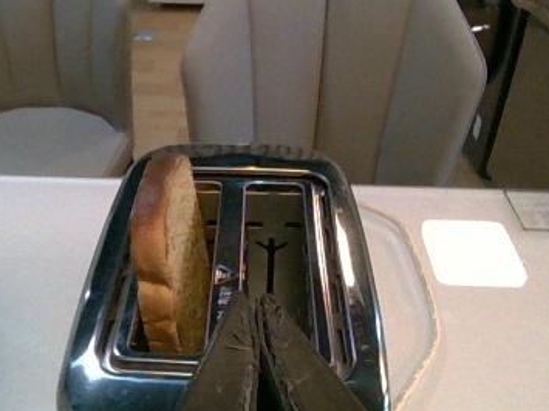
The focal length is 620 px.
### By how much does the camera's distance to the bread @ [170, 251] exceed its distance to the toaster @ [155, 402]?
5 cm.

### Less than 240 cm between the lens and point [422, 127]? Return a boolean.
True

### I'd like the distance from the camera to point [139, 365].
28 cm.

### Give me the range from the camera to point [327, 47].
108 cm.

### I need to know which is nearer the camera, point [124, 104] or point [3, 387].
Point [3, 387].

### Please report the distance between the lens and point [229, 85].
105 cm.

